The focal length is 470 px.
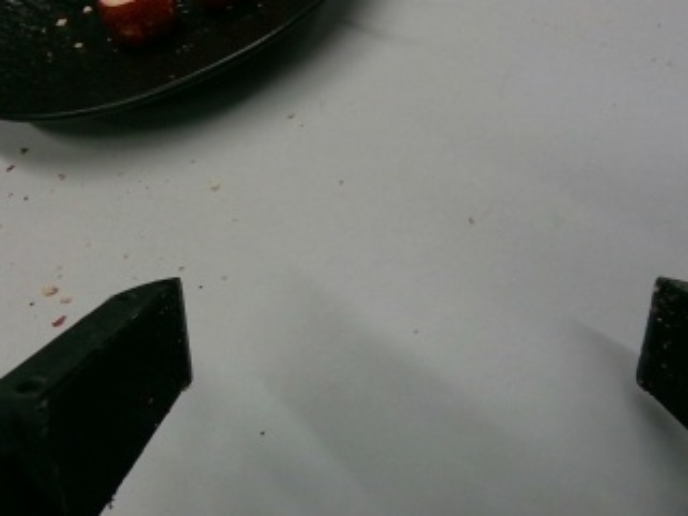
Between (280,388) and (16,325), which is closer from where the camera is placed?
(280,388)

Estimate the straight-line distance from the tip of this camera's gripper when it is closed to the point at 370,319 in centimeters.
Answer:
1.4

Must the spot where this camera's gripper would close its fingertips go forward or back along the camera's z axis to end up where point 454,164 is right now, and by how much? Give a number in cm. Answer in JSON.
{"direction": "forward", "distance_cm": 3.2}

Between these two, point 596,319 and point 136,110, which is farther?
point 136,110

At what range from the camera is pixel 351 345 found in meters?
0.118

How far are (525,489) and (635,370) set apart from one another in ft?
0.117

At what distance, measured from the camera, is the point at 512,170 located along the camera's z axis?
137mm

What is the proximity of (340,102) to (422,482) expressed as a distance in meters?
0.130

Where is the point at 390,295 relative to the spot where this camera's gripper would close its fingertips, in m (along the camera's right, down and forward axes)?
(-0.002, 0.001, 0.012)

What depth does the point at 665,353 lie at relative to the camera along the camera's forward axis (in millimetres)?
78

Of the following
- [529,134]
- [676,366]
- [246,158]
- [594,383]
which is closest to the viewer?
[676,366]

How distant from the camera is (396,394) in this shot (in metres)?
0.109

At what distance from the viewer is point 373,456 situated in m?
0.102

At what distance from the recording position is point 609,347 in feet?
0.338

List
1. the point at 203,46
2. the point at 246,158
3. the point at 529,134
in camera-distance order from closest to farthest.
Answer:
the point at 529,134 → the point at 246,158 → the point at 203,46

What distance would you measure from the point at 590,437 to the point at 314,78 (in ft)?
0.504

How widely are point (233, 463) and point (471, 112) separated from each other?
4.97 inches

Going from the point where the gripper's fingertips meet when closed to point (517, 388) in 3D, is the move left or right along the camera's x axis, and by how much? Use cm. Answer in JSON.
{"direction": "right", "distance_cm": 2.4}

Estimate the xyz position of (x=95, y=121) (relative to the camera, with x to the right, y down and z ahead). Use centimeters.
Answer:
(-10.4, -5.8, 20.1)

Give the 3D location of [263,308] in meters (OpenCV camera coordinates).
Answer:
(-0.022, 0.014, 0.130)

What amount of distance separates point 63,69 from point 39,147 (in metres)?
0.037

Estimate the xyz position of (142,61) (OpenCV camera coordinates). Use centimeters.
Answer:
(-8.3, -8.2, 19.7)

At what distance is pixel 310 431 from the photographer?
0.357 feet

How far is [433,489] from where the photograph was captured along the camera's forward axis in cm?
9.6

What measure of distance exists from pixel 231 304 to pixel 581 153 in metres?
0.111

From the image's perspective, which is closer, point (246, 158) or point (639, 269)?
point (639, 269)

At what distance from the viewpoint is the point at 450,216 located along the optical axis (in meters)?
0.133
